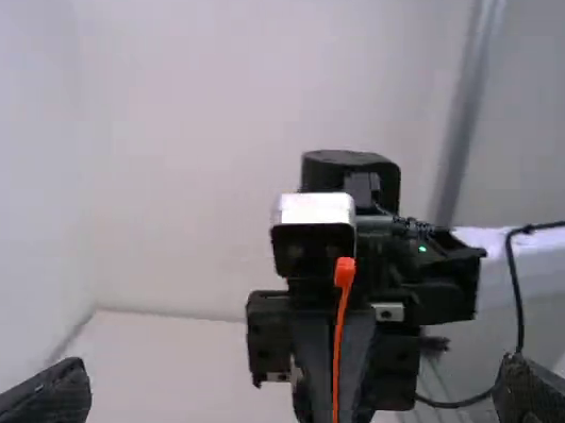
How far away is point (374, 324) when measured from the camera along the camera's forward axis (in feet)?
0.698

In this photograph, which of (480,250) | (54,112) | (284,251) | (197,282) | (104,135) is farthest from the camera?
(197,282)

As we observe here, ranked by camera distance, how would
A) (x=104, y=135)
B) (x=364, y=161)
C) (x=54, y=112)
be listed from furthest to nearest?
1. (x=104, y=135)
2. (x=54, y=112)
3. (x=364, y=161)

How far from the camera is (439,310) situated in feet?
0.994

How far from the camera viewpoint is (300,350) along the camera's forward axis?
0.205 m

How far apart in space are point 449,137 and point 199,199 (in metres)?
0.550

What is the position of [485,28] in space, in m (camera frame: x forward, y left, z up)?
(0.793, -0.388, 0.351)

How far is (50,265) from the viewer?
0.814m

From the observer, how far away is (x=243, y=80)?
33.17 inches

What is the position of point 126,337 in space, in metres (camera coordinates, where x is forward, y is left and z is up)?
(0.918, 0.348, -0.281)

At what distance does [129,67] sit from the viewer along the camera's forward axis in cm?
83.8

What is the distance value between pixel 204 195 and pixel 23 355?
1.487 feet

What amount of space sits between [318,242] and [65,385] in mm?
136

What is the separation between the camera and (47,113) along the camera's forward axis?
775 millimetres

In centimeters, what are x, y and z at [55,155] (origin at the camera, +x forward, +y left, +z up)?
(81.1, 43.8, 10.8)

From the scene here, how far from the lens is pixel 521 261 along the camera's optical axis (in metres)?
0.332

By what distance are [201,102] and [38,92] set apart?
28.9cm

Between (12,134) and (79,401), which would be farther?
(12,134)

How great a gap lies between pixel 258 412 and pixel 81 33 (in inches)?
31.23

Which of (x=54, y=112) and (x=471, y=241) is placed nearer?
(x=471, y=241)

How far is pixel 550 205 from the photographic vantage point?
912 millimetres

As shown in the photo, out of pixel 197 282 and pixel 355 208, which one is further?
pixel 197 282

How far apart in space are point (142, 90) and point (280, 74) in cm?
28.1
